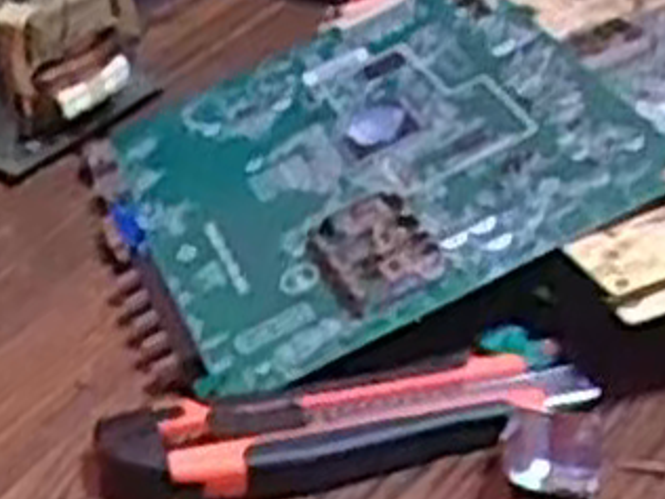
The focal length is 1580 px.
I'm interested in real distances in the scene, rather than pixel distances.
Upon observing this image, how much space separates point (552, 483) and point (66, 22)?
0.295 metres

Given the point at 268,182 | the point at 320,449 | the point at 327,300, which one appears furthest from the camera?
the point at 268,182

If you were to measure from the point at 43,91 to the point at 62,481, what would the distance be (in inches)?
8.21

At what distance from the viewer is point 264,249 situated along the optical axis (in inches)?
23.20

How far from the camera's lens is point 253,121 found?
0.668 m

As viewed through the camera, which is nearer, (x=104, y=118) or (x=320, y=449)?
(x=320, y=449)

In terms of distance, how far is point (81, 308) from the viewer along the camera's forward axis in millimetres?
590

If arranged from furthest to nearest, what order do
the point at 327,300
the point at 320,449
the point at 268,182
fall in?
the point at 268,182 → the point at 327,300 → the point at 320,449

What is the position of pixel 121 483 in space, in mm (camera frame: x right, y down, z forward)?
(-67, 74, 499)

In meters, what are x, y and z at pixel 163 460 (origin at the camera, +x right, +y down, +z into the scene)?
(-0.053, 0.066, 0.495)

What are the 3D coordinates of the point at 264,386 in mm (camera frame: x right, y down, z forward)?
(-23, 46, 532)

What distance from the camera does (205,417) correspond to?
0.507 meters

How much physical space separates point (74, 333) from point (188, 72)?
207mm

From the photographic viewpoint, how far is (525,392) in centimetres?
53.1

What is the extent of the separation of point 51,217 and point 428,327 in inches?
6.97

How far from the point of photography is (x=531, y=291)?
0.549 m

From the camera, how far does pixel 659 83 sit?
61.5 centimetres

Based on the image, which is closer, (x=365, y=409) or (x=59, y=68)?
(x=365, y=409)

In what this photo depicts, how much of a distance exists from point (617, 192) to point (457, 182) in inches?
2.43

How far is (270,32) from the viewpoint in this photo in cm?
76.2

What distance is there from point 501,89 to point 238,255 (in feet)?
0.410

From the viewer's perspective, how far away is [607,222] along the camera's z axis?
55.4 centimetres
